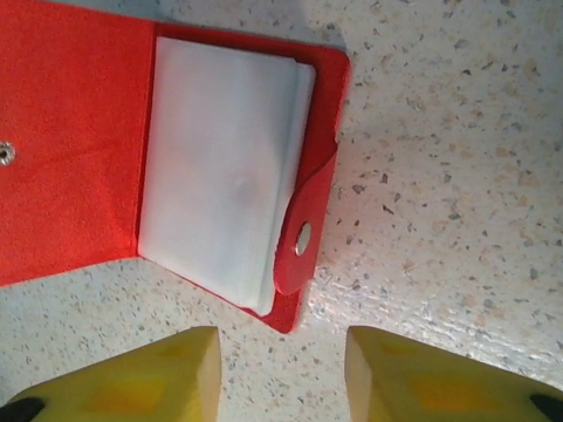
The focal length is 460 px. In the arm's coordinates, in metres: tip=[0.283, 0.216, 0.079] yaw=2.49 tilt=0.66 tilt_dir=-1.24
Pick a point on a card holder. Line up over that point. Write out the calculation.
Card holder: pixel (53, 140)
Spot straight below the gripper: (396, 263)
Offset right in the picture ≈ -0.110 m
Offset up in the picture ≈ 0.042 m
Picture right, in the arm's axes = (cos(yaw), sin(yaw)) = (cos(2.49), sin(2.49)) = (-0.795, 0.606)
Picture up, in the arm's axes = (-sin(yaw), cos(yaw)) = (-0.606, -0.795)
Move = offset right × picture right + offset up × picture up = -0.110 × (-0.795, 0.606) + 0.042 × (-0.606, -0.795) = (0.062, -0.100) m
Goal = tip + move = (0.283, 0.216) + (0.062, -0.100) = (0.345, 0.116) m
Length of the move = √(0.062² + (-0.100)²) = 0.118 m
Lined up to begin with (within 0.02 m)? 0.118 ≥ 0.02, so no
